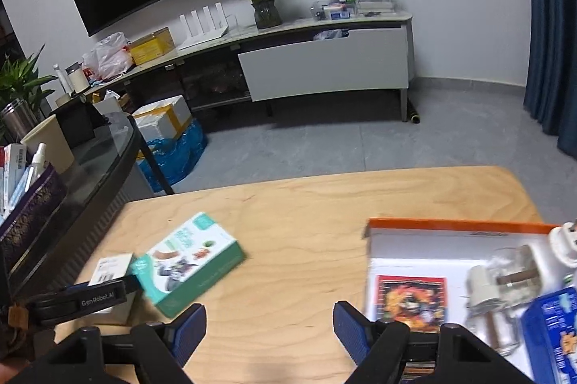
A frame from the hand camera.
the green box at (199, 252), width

10 cm

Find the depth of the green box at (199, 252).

28 cm

